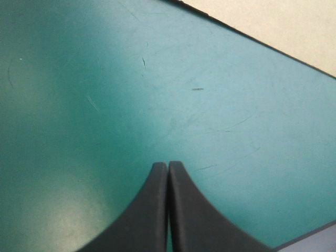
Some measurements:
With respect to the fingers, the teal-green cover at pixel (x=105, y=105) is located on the left.
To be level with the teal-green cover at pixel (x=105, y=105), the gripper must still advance 0.11m.
